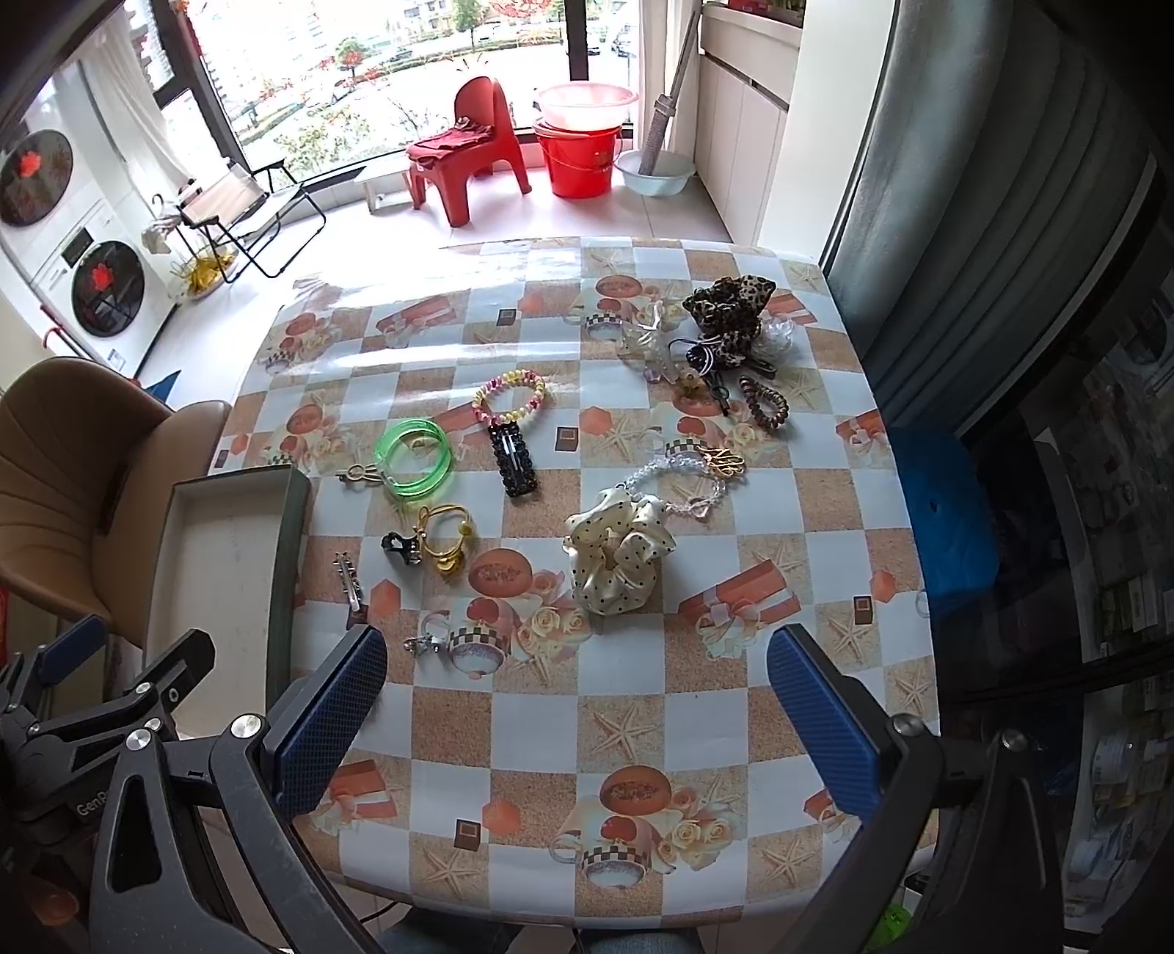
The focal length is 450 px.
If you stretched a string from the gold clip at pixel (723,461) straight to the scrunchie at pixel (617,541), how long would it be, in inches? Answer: 5.3 inches
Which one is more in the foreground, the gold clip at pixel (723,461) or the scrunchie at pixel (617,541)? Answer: the scrunchie
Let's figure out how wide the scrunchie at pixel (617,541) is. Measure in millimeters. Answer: 78 millimeters
